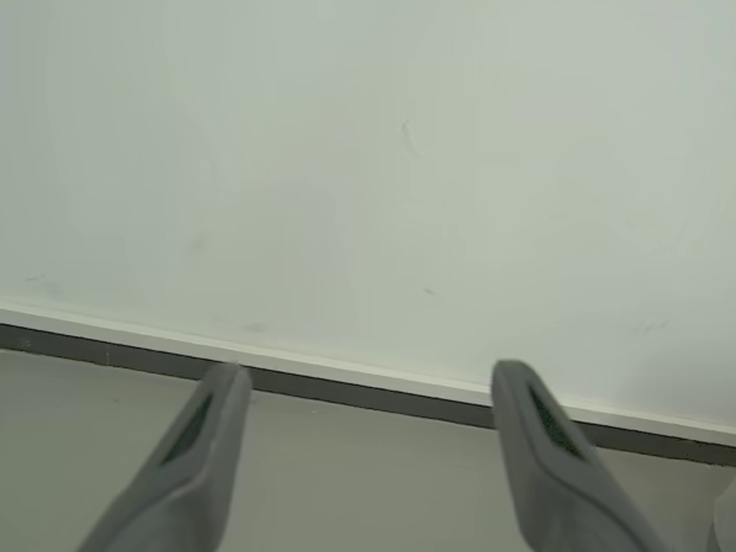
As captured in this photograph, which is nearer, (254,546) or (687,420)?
(254,546)

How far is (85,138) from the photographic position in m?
0.64

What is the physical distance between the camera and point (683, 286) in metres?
0.73

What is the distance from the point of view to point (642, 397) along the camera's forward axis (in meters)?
0.82

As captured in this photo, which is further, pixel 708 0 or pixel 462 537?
pixel 462 537

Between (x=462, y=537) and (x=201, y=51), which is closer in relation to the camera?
(x=201, y=51)

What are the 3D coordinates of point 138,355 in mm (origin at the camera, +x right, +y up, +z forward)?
(-297, -104, 769)

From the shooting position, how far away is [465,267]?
28.25 inches

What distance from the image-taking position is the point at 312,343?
771mm

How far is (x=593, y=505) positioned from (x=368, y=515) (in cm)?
64.5

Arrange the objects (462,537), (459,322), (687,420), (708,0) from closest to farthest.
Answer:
(708,0), (462,537), (459,322), (687,420)

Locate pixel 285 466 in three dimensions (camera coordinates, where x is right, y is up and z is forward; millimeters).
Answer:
(-98, -229, 704)

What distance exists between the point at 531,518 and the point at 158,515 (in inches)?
2.00

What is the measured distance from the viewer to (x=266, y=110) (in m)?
0.63

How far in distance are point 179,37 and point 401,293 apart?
0.36m

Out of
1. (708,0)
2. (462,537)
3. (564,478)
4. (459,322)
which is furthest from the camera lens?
(459,322)

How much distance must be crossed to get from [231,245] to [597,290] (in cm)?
44.1

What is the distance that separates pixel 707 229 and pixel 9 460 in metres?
0.82

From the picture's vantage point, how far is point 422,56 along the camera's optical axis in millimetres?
602

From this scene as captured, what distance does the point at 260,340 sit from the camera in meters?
0.77

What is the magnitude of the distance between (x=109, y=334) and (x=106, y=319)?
19 mm

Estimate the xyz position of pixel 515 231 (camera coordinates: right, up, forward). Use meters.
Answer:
(0.169, 0.050, 0.695)

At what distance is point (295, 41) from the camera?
0.59m
